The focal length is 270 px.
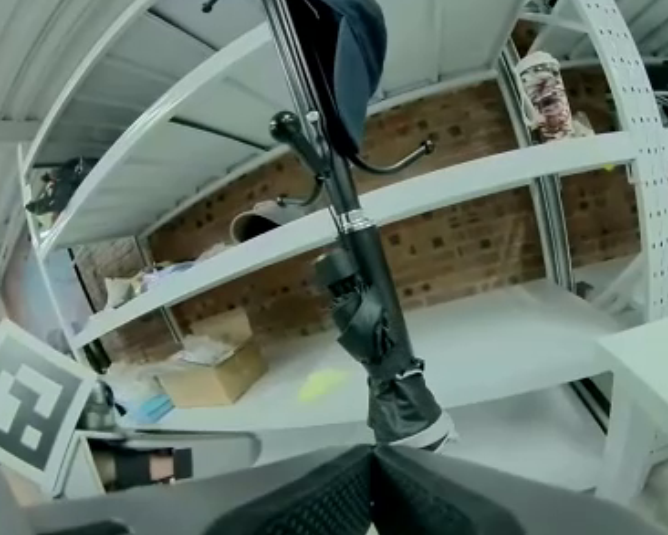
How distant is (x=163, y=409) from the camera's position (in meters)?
0.914

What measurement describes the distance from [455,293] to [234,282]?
1086 millimetres

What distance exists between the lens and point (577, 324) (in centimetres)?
53.1

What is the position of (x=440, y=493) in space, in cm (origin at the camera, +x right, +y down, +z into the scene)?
(2.8, 6.3, 5.7)

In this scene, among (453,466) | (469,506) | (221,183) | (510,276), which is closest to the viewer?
(469,506)

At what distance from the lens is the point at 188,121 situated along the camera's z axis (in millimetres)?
740

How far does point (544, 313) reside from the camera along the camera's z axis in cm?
65.9

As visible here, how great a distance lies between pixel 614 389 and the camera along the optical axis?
0.766 feet

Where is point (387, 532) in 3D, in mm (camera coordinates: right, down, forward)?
(17, 101, 75)

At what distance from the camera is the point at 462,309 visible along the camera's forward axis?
0.940 m

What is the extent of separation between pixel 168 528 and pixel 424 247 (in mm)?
1140

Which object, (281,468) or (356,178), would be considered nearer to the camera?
(281,468)

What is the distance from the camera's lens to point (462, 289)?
1.067m

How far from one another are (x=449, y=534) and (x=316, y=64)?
1.281 feet

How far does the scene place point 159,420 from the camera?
0.882m

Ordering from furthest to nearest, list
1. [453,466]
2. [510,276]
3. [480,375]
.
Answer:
1. [510,276]
2. [480,375]
3. [453,466]

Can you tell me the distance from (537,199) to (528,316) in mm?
495

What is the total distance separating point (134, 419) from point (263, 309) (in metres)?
0.763

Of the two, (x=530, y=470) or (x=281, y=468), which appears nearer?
(x=281, y=468)

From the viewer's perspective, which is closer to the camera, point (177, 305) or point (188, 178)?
point (188, 178)

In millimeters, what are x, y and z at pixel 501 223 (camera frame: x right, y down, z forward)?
(653, -194, 980)

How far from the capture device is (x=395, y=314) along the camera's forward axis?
32.2 centimetres

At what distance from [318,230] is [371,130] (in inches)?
29.91
